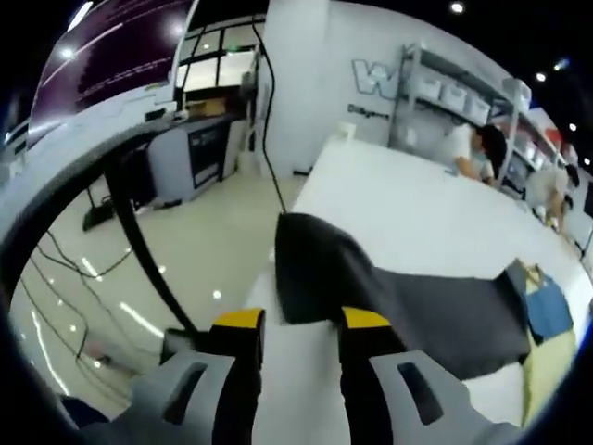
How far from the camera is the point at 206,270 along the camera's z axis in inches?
45.78

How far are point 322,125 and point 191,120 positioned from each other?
1.57 metres

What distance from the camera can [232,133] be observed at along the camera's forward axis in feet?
6.15

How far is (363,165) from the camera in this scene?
1.537 feet

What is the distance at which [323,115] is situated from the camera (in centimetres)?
219.7

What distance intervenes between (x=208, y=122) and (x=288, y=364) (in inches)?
75.05

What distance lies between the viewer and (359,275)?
0.12 metres

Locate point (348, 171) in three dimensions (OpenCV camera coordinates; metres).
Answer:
(0.105, -0.113, 0.414)

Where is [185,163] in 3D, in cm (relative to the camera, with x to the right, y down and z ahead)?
(-100.2, -51.4, 145.7)

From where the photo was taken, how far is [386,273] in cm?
15.8

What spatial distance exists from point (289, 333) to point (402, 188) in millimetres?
366

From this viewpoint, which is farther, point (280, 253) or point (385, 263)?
point (385, 263)

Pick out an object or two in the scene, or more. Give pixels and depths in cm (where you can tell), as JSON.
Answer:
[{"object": "template", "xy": [547, 371]}, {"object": "dark sleeve", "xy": [371, 297], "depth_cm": 11.6}, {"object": "black cable", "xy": [139, 241]}]

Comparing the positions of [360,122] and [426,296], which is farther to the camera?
[360,122]

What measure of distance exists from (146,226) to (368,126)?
8.832 ft

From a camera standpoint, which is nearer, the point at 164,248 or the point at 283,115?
the point at 164,248

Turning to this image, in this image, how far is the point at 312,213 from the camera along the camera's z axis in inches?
9.76

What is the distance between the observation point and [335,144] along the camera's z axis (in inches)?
25.65
